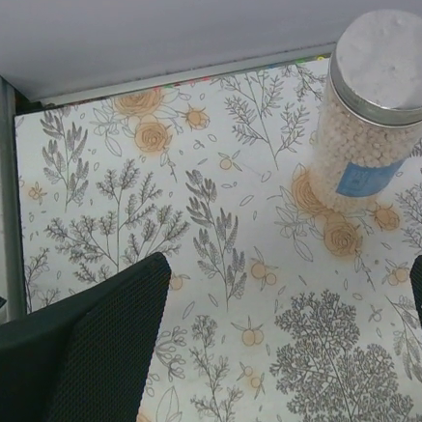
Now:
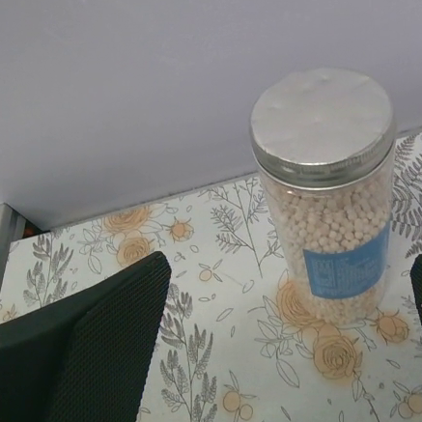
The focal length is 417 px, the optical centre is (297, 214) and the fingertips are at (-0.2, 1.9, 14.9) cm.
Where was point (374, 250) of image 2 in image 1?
[398, 165]
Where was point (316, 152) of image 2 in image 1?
[395, 98]
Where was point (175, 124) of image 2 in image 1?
[187, 4]
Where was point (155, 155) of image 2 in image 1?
[161, 34]
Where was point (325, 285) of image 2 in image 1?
[352, 187]
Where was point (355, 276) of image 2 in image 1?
[379, 183]
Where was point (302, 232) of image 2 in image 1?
[352, 149]
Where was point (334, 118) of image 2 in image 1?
[408, 67]
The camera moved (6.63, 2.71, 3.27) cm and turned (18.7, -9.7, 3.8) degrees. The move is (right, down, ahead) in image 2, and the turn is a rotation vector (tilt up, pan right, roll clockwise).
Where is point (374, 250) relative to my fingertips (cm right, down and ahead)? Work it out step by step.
In image 1: (398, 165)
Lens distortion: small
Without the rotation = (398, 165) rotated by (-18.7, 9.7, -3.8) degrees = (480, 294)
Shift in x = 480 - 374 = 106 px
Pixels from centre = 480 - 297 = 183 px
Depth = (focal length · move right - pixels from centre · move ahead) / shift = (417 · 6.63 - 183 · 3.27) / 106 = (2764.71 - 598.41) / 106 = 2166.3 / 106 = 20.4 cm
Right of the camera = (x - centre x) · depth / focal length = (374 - 297) · 20.4 / 417 = 3.8 cm
Down from the camera = (y - centre y) · depth / focal length = (250 - 214) · 20.4 / 417 = 1.8 cm
From the fingertips = (right, down, depth) - fingertips = (3.8, 1.8, 20.4) - (-0.2, 1.9, 14.9) = (4.0, -0.1, 5.5) cm
Would closing now pinch that exact spot? no
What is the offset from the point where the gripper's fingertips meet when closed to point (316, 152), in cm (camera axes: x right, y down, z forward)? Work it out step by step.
In image 1: (395, 98)
Lens distortion: small
Without the rotation = (395, 98) rotated by (-18.7, 9.7, -3.8) degrees = (465, 226)
Shift in x = 465 - 316 = 149 px
Pixels from centre = 465 - 297 = 168 px
Depth = (focal length · move right - pixels from centre · move ahead) / shift = (417 · 6.63 - 168 · 3.27) / 149 = (2764.71 - 549.36) / 149 = 2215.35 / 149 = 14.9 cm
Right of the camera = (x - centre x) · depth / focal length = (316 - 297) · 14.9 / 417 = 0.7 cm
Down from the camera = (y - centre y) · depth / focal length = (152 - 214) · 14.9 / 417 = -2.2 cm
From the fingertips = (right, down, depth) - fingertips = (0.7, -2.2, 14.9) - (-0.2, 1.9, 14.9) = (0.9, -4.1, 0.0) cm
Would closing now pinch that exact spot? no
